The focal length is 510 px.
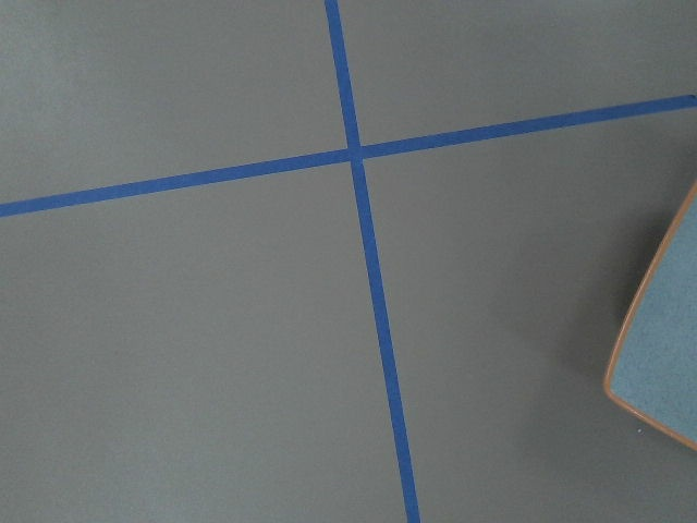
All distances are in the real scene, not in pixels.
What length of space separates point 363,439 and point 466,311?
12.7cm

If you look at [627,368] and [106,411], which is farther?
[106,411]

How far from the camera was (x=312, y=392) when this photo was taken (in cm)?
38.9

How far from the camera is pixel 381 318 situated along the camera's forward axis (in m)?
0.388

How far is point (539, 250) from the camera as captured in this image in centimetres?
38.7

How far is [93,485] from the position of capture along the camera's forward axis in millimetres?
389

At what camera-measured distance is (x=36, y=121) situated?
1.277 feet

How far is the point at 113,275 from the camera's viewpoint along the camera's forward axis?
389 mm

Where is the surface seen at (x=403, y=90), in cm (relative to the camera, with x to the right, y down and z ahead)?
(4.2, -13.3, 38.9)

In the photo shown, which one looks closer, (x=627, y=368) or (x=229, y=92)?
(x=627, y=368)

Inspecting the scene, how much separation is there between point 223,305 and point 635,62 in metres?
0.369

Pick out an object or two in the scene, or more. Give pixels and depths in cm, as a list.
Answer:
- plate [664,349]: 32.9 cm

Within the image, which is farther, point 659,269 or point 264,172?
point 264,172

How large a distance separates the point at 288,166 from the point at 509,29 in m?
0.200

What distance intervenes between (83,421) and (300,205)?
236 mm

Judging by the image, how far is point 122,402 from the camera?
389 mm

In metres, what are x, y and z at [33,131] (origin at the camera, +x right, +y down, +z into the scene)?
(-0.244, -0.102, 0.389)

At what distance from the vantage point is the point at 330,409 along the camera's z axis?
38.8cm
